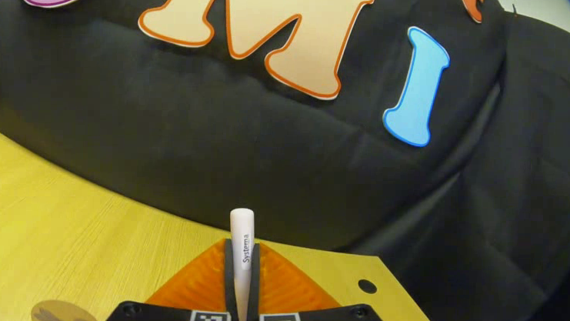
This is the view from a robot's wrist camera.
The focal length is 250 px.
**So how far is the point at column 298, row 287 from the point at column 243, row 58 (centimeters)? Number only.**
35.9

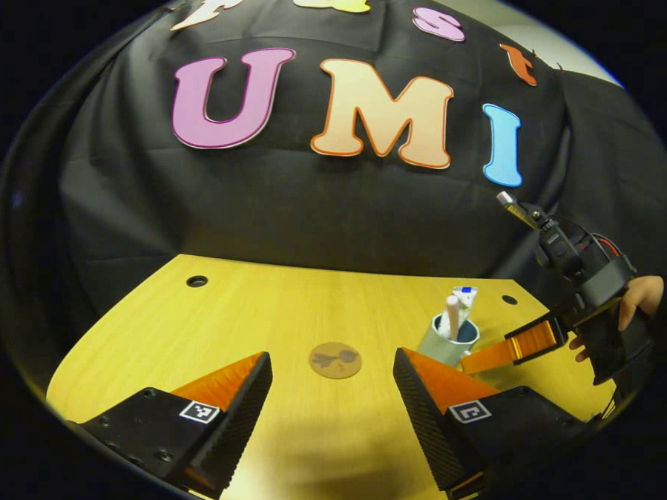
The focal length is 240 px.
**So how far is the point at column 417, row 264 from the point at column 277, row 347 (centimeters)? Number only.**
47.1

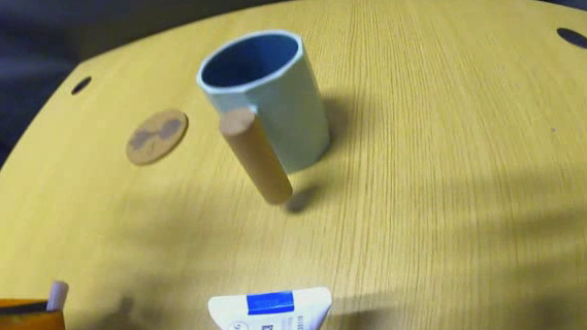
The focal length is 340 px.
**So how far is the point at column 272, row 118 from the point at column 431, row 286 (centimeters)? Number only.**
15.9

